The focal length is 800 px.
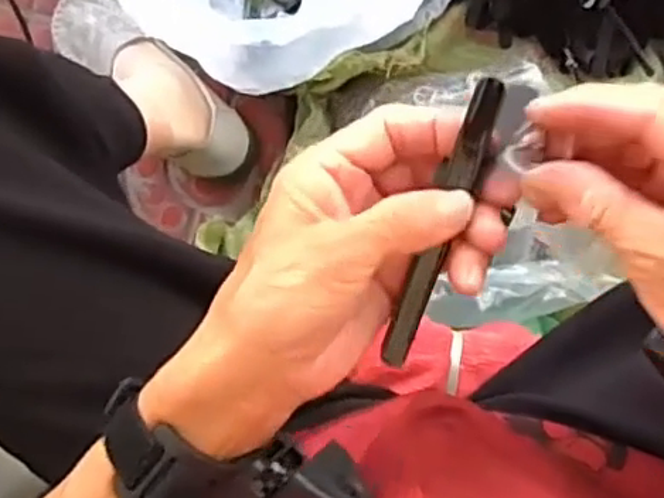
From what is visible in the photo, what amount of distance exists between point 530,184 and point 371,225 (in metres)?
0.06

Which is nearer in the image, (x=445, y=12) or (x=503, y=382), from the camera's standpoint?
(x=503, y=382)

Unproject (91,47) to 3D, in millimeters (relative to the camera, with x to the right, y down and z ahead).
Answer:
(-210, -176, 704)

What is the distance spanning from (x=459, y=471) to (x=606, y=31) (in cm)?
44.1

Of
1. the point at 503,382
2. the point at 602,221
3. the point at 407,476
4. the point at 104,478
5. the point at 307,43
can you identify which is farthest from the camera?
the point at 307,43

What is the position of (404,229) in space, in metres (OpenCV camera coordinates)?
(0.025, -0.007, 0.275)

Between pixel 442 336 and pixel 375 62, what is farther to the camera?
pixel 375 62

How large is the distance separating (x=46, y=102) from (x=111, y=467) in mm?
228

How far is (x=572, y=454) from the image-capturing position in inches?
14.58

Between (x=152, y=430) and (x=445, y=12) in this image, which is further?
(x=445, y=12)

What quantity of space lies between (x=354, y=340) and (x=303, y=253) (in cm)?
5.0

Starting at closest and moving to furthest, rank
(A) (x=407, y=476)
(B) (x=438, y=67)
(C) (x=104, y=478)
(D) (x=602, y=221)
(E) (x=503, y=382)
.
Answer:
(D) (x=602, y=221) < (C) (x=104, y=478) < (A) (x=407, y=476) < (E) (x=503, y=382) < (B) (x=438, y=67)

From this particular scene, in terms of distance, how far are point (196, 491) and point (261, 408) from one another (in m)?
0.04

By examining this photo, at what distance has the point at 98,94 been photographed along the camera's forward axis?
51.2 cm

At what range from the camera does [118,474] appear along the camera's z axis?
0.956 feet

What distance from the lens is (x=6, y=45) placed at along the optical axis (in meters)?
0.42

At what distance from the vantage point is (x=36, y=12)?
743mm

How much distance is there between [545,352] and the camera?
0.47 metres

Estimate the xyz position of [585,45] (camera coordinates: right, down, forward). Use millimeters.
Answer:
(210, -168, 666)

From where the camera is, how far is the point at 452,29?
67.8 centimetres

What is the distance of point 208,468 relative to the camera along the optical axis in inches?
11.49

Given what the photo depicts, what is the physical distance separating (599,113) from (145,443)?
192mm

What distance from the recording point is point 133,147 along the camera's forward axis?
552 mm
